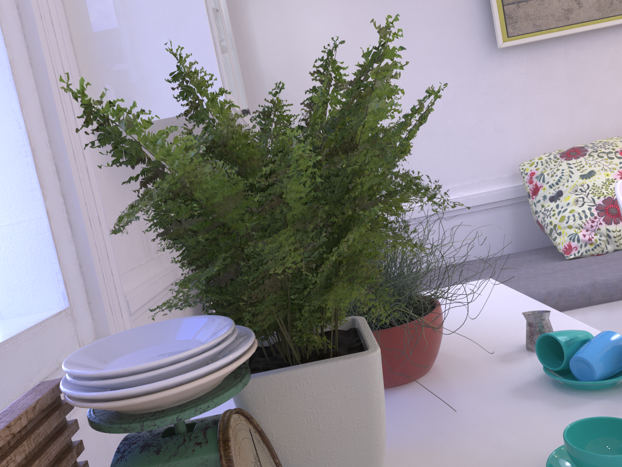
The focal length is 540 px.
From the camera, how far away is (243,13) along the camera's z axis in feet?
7.95

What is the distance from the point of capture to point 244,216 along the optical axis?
0.51m

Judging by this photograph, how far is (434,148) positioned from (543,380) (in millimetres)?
1812

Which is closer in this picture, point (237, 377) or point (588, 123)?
point (237, 377)

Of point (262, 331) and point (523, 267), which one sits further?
point (523, 267)

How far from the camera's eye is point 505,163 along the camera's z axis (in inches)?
98.8

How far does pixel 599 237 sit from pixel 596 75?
0.89 m

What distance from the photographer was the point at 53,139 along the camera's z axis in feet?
4.34

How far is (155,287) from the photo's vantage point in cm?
175

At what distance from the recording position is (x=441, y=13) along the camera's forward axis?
2442 millimetres

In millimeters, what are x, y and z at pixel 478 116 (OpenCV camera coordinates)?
(775, -540, 2487)

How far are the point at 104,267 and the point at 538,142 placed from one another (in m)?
2.01

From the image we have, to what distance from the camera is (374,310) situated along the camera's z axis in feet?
1.54

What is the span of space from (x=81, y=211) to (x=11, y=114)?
271 mm

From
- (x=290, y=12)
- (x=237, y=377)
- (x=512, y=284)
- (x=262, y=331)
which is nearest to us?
(x=237, y=377)

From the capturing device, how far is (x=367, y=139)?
46cm

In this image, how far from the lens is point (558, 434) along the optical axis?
65cm

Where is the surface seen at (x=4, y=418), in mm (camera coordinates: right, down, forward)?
(-217, 131, 382)

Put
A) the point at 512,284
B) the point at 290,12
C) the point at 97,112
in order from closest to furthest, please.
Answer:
the point at 97,112 < the point at 512,284 < the point at 290,12

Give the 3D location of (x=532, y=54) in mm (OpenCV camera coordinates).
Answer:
(1014, -819, 2468)

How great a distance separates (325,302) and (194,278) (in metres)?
0.13

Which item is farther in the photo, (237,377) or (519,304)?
(519,304)

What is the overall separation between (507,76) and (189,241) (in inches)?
91.9
